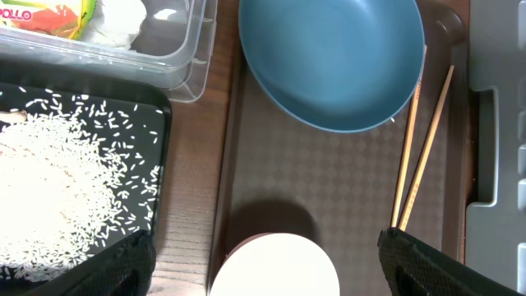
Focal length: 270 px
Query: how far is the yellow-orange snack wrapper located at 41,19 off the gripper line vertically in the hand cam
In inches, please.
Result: 2.8 inches up
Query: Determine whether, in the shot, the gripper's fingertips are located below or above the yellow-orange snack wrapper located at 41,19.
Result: below
